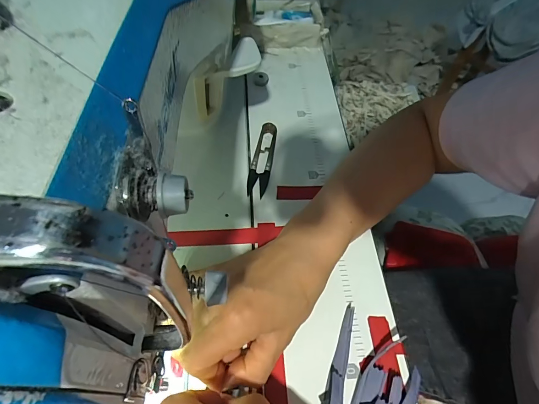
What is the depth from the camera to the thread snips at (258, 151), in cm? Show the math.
Edge pixels: (266, 122), (250, 195)
Real span across the line of sight ≈ 8.5 cm
Span in the image = √((266 − 250)² + (195 − 122)²) = 75 px
Focal length ≈ 320 px
Depth = focal length × real span ÷ span in the image = 320 × 8.5 ÷ 75 = 36.3 cm
